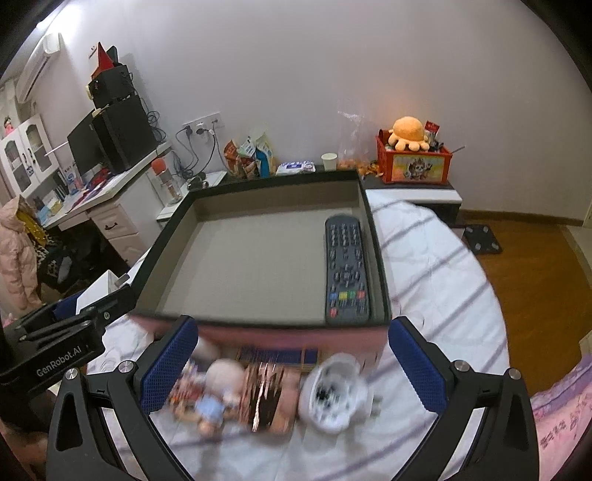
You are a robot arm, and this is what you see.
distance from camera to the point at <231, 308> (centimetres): 25
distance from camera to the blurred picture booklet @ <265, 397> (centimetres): 15
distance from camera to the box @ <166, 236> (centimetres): 30
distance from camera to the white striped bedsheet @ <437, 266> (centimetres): 23
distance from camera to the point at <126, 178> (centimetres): 82
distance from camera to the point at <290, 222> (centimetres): 33
